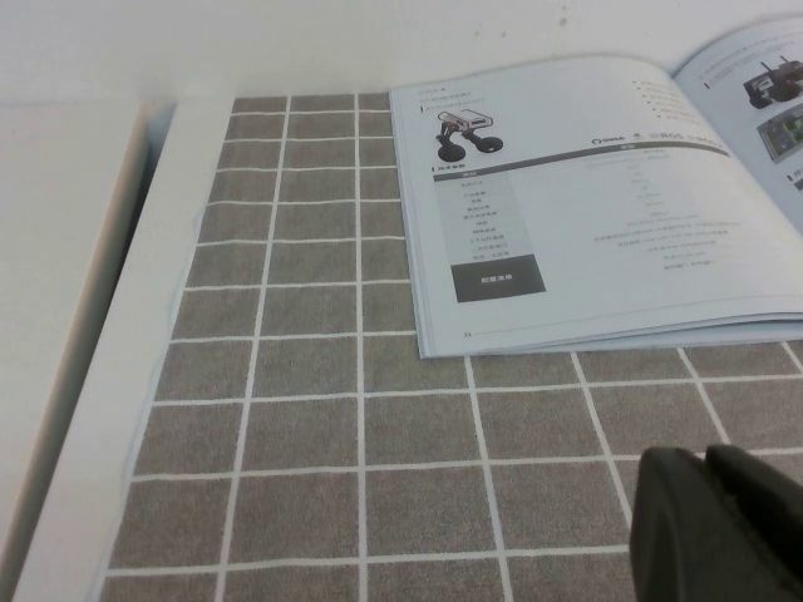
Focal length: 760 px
**Does dragging the booklet rightward take it away from the middle of the image?**
yes

**Sweeping a ruler's edge bottom-to-top across the picture, which object does it meet first, the dark rectangle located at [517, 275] or the white page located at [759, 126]?**
the dark rectangle

**If the arm is centered on the white page and needs to be centered on the dark rectangle, does it move left or right in the camera view?**
left

**To crop the white page out of this picture while leaving the dark rectangle in, which edge, left or right, should the crop come from?**
right

**Which of the dark rectangle or the white page has the larger y coordinate if y increases upward in the image?**
the white page

